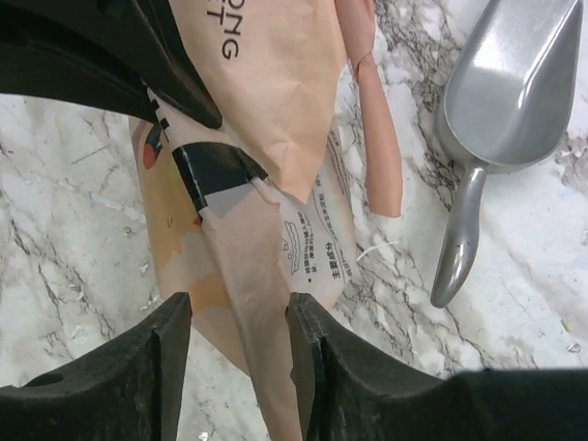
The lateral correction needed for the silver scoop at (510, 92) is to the right.
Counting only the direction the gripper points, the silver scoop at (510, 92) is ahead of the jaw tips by 19.3 cm.
